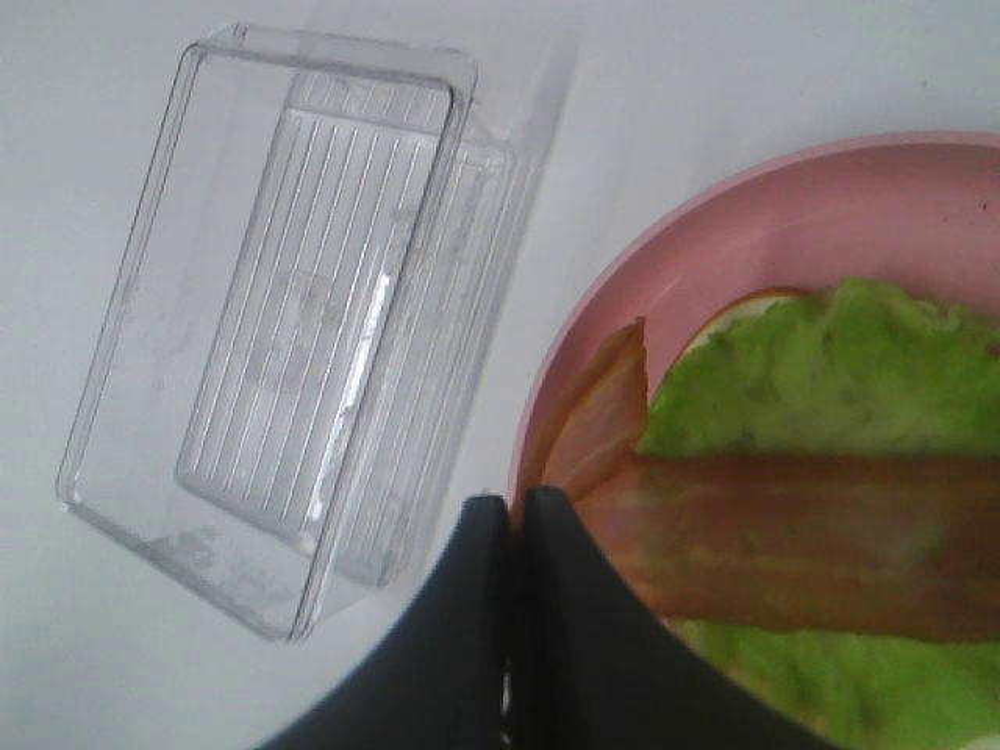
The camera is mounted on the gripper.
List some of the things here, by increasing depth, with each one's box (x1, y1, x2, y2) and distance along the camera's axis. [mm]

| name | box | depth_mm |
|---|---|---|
| green lettuce | [639, 278, 1000, 750] | 201 |
| pink bowl | [509, 133, 1000, 494] | 217 |
| clear plastic container | [58, 25, 561, 639] | 328 |

